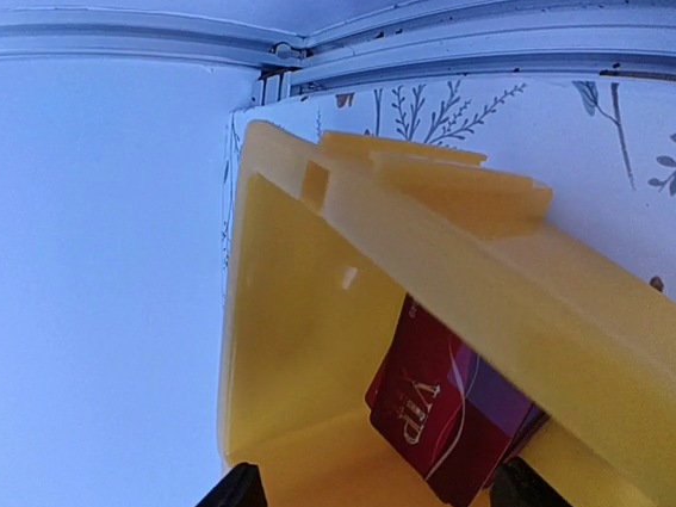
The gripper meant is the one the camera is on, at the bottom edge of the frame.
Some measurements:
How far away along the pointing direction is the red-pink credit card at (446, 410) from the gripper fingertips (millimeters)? 32 mm.
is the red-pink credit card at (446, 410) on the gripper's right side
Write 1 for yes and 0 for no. 1
